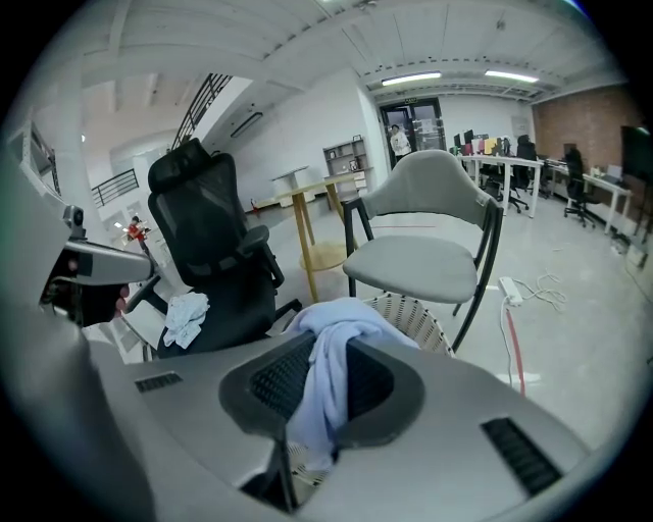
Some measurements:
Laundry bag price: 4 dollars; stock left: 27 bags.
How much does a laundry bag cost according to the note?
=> A laundry bag costs 4 dollars.
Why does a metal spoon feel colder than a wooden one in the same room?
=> Metal conducts heat away from your hand faster than wood does.
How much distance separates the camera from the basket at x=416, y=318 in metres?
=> 0.37 m.
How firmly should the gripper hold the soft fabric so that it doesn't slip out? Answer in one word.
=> Firmly
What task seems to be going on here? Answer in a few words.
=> Putting laundry in a basket
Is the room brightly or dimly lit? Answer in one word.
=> Brightly
